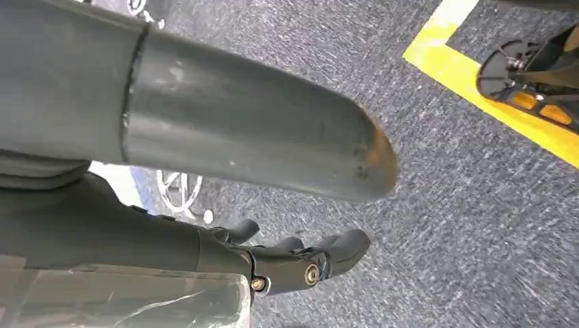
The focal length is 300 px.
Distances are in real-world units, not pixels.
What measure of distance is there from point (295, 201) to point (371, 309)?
0.32 meters

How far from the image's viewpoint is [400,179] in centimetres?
64.2

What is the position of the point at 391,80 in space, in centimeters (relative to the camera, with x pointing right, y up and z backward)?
(23.2, 19.7, -67.4)

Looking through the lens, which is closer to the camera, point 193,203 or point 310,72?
point 310,72

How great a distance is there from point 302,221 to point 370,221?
0.20 metres

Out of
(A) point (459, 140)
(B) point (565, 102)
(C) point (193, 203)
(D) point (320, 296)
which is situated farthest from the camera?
(C) point (193, 203)

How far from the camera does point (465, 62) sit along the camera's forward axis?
0.58m

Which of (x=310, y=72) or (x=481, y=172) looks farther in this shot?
(x=310, y=72)

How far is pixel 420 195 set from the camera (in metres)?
0.61

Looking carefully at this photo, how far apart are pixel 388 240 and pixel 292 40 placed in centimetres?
61.9

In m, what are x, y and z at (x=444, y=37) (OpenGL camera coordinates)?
(0.322, 0.268, -0.610)

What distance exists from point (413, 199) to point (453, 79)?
0.26 m

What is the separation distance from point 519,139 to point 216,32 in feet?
3.40

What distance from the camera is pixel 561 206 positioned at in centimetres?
47.4

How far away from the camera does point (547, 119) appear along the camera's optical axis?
1.589 feet

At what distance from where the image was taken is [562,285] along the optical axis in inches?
18.28

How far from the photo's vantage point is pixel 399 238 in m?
0.63

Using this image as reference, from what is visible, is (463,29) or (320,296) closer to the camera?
(463,29)

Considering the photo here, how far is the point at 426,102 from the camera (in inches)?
24.44

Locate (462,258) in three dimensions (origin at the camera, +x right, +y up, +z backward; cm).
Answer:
(32.6, -17.5, -55.4)

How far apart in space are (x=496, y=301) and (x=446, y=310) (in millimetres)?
88

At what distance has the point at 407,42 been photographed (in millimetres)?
658

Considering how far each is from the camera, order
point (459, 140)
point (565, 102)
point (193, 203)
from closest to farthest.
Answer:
1. point (565, 102)
2. point (459, 140)
3. point (193, 203)
